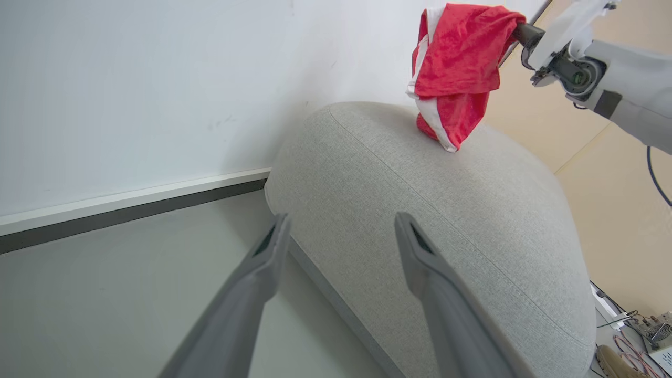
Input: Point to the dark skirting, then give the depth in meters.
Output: column 130, row 210, 0.456 metres
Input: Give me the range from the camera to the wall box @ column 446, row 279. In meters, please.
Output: I don't see a wall box.
